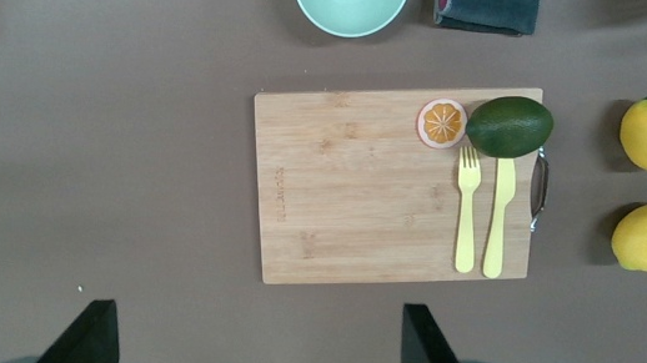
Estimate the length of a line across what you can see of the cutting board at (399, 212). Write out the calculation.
Real span: about 23.7 cm
Edges: (397, 90), (401, 280)
Span in pixels = sqrt((401 - 397)^2 + (280 - 90)^2) = 190 px
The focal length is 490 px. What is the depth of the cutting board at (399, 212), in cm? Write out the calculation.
Distance from the camera = focal length * real span / span in pixels = 490 * 23.7 / 190 = 61.1 cm
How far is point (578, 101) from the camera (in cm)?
56.1
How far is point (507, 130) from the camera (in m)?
0.50
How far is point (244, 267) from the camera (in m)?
0.61
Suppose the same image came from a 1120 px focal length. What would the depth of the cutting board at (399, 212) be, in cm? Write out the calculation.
Distance from the camera = focal length * real span / span in pixels = 1120 * 23.7 / 190 = 139.7 cm
